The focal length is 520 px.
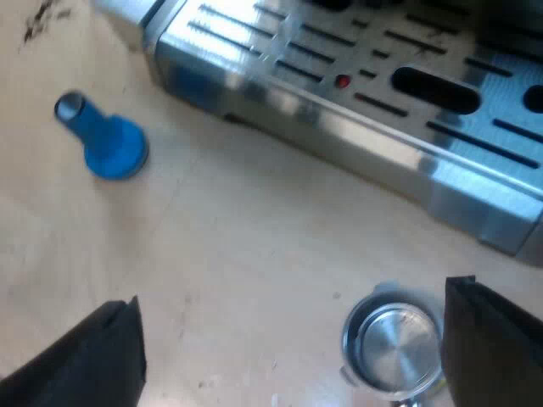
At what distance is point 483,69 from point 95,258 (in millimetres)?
300

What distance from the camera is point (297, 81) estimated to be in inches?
13.56

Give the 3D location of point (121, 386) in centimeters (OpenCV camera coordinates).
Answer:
(-2.9, 3.2, 9.7)

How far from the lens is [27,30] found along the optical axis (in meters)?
0.500

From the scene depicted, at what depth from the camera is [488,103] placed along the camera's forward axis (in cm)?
30.8

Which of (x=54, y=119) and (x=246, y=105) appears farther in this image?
(x=54, y=119)

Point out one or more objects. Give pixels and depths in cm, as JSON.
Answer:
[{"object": "pale wooden table", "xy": [237, 246], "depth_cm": 37.3}, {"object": "metal holder", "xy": [393, 343], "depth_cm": 31.2}, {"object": "blue tamper", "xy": [106, 144], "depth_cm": 39.1}]

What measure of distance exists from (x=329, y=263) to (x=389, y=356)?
74 mm

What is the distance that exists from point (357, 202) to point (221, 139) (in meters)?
0.121

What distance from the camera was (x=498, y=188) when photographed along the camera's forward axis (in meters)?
0.289

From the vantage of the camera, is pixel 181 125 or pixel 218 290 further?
pixel 181 125

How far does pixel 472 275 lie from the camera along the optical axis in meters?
0.328

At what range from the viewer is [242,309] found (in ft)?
1.167

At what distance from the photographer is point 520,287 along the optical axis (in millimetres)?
322

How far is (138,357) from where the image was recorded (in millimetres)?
107

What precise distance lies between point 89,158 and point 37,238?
0.252 feet

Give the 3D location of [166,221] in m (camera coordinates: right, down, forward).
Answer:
(-0.085, 0.007, 0.394)

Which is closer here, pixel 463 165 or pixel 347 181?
pixel 463 165
